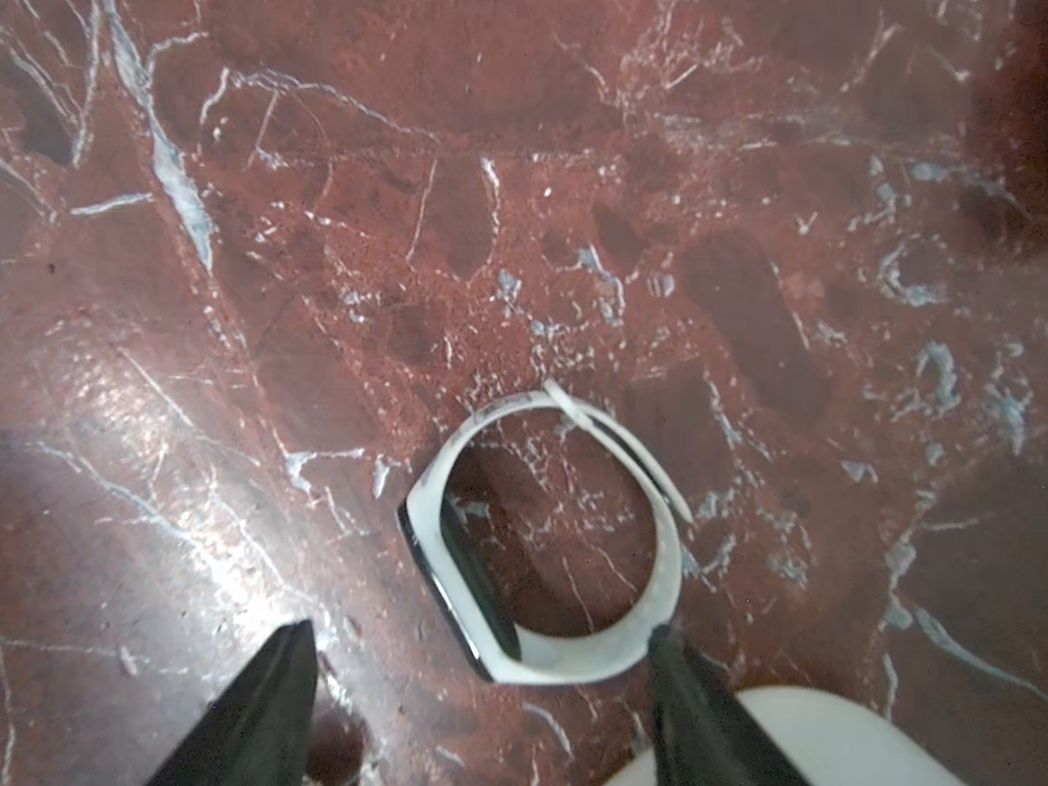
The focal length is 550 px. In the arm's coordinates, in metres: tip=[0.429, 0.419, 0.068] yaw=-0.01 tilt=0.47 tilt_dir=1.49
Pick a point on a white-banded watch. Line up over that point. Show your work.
White-banded watch: at (453, 585)
Going straight down, the gripper lands at: (469, 576)
Offset right in the picture ≈ -0.004 m
Offset up in the picture ≈ -0.002 m
Picture right, in the arm's axes = (cos(yaw), sin(yaw)) = (cos(-0.01), sin(-0.01)) = (1.000, -0.010)
Picture up, in the arm's axes = (-sin(yaw), cos(yaw)) = (0.010, 1.000)
Move = offset right × picture right + offset up × picture up = -0.004 × (1.000, -0.010) + (-0.002) × (0.010, 1.000) = (-0.004, -0.002) m
Goal = tip + move = (0.429, 0.419) + (-0.004, -0.002) = (0.425, 0.417) m
Length of the move = √((-0.004)² + (-0.002)²) = 0.004 m
Lined up already (within 0.02 m)? 0.004 < 0.02, so yes
